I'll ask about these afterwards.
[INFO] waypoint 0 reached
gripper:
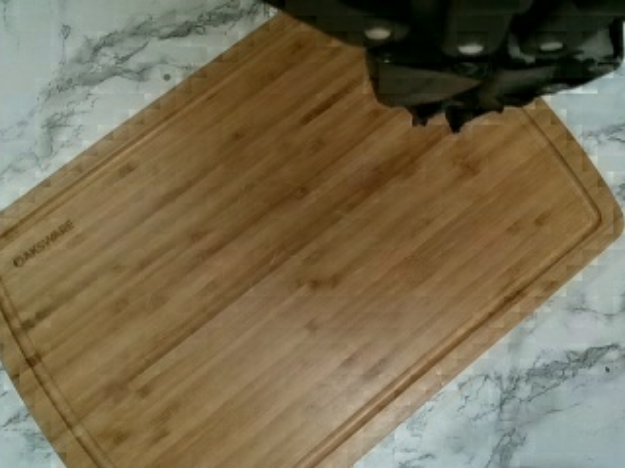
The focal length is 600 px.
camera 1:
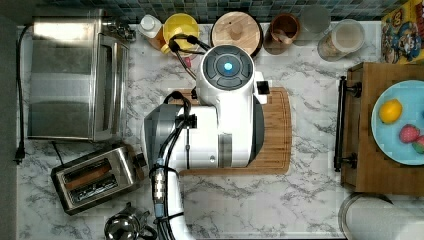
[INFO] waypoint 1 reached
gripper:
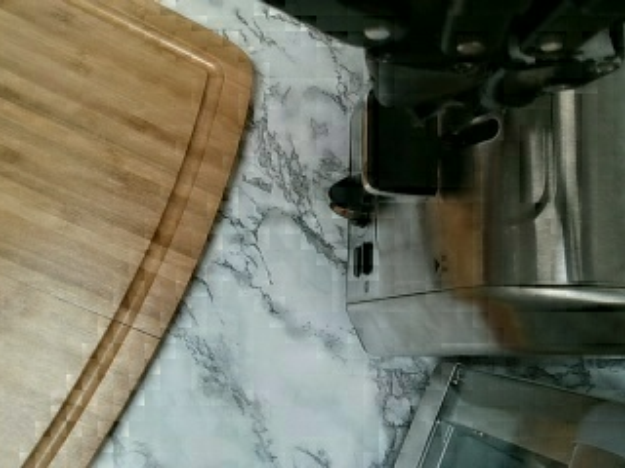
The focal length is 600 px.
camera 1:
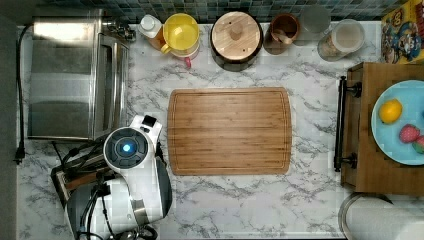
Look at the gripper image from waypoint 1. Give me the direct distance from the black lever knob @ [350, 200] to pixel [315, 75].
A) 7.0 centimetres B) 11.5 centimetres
B
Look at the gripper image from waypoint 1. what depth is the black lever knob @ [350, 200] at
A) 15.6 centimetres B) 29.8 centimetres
B
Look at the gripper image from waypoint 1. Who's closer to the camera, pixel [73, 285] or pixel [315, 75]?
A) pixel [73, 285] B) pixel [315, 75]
A
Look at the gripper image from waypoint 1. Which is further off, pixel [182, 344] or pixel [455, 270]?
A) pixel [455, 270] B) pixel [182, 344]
B
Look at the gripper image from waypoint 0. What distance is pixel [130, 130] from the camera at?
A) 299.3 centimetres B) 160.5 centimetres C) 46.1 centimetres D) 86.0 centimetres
C
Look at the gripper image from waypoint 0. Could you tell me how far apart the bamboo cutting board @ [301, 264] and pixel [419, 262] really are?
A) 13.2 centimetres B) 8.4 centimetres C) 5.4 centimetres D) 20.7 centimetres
B
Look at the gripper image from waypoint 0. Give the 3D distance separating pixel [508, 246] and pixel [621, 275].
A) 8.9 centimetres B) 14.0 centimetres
A
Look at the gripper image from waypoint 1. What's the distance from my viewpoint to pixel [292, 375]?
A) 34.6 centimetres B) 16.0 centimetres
A
